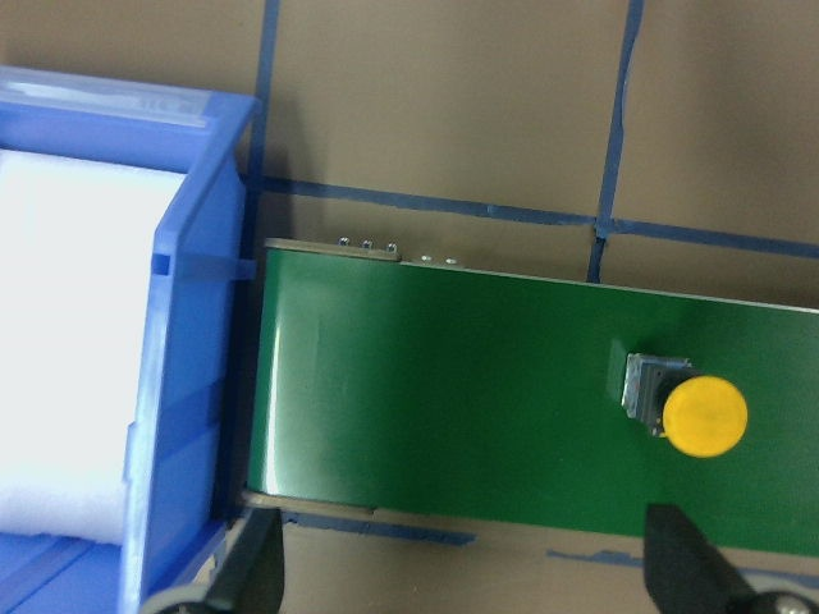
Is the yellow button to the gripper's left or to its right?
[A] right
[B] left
[A] right
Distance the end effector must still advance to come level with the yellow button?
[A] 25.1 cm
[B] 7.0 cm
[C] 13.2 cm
[C] 13.2 cm
